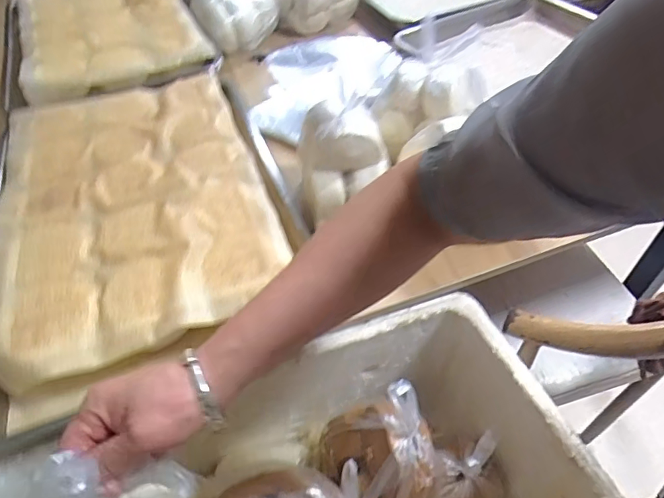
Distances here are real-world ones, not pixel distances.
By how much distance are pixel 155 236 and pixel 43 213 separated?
17.9 cm

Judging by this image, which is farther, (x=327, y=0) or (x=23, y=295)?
(x=327, y=0)

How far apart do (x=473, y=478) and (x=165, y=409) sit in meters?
0.418

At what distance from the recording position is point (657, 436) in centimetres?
112.6

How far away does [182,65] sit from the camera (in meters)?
0.857

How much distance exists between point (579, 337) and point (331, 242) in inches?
16.25

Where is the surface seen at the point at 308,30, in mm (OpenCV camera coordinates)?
(-54, -501, 1050)

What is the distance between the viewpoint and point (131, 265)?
1.801ft

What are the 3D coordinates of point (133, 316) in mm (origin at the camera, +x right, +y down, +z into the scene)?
(-213, 72, 500)

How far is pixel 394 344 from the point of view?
58.5 centimetres

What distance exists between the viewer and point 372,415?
21.68 inches

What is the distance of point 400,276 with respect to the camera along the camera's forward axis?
376 millimetres

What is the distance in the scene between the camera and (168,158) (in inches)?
26.46

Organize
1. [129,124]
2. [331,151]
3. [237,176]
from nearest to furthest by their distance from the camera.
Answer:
[331,151] < [237,176] < [129,124]

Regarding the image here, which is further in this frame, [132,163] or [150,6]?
[150,6]

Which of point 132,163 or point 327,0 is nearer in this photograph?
point 132,163

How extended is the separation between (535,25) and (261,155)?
2.320 feet

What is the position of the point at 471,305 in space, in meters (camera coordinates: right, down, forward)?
(0.172, 0.070, 0.580)

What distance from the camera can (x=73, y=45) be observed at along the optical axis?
2.983ft

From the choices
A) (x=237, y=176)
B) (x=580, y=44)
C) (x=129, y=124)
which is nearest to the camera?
(x=580, y=44)

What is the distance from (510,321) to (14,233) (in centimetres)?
65.2

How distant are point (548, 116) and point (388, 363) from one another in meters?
0.435

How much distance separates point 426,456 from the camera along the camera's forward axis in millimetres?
508
